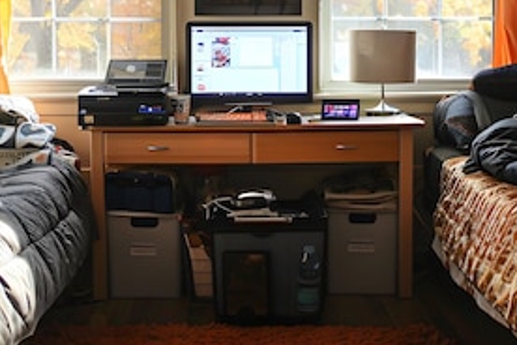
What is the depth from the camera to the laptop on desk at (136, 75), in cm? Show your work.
Opposite edges: (105, 73), (167, 73)
Actual size across the view ≈ 27.1 cm
Apparent size = 167 - 105 = 62 px
Focal length ≈ 780 px
Depth = focal length · actual size / apparent size = 780 · 27.1 / 62 = 340.9 cm
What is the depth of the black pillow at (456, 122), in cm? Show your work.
Opposite edges: (461, 92), (461, 152)
Actual size across the view ≈ 26.0 cm
Apparent size = 152 - 92 = 60 px
Depth = focal length · actual size / apparent size = 780 · 26.0 / 60 = 338.0 cm
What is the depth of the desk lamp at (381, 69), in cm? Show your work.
Opposite edges: (382, 29), (382, 115)
Actual size across the view ≈ 37.4 cm
Apparent size = 115 - 29 = 86 px
Depth = focal length · actual size / apparent size = 780 · 37.4 / 86 = 339.2 cm
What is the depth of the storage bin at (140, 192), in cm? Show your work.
Opposite edges: (104, 191), (176, 193)
Actual size across the view ≈ 29.0 cm
Apparent size = √((176 - 104)² + (193 - 191)²) = 72 px
Depth = focal length · actual size / apparent size = 780 · 29.0 / 72 = 314.2 cm
